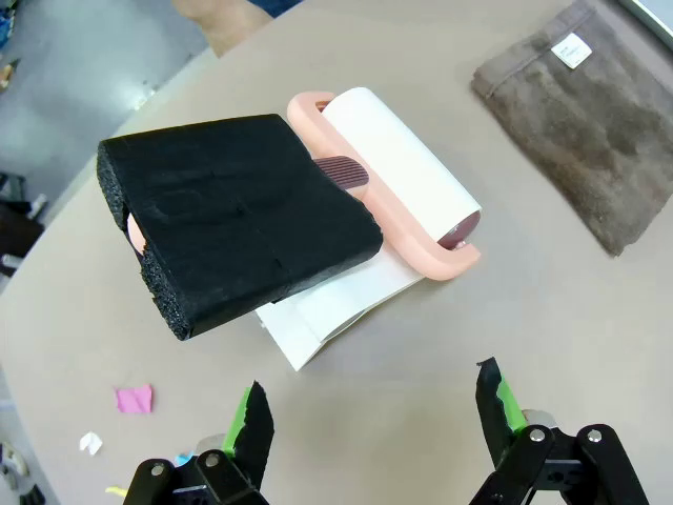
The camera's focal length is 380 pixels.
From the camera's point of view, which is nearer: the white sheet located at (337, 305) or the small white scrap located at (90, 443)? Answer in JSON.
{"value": "white sheet"}

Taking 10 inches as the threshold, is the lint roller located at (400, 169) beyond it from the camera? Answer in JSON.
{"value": false}

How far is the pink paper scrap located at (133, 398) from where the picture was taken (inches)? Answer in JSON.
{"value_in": 10.4}

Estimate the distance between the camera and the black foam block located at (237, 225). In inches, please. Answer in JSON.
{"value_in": 4.8}

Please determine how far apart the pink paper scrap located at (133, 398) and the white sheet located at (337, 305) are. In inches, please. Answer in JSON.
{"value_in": 7.8}

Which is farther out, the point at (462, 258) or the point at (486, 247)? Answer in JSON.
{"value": "point at (486, 247)"}

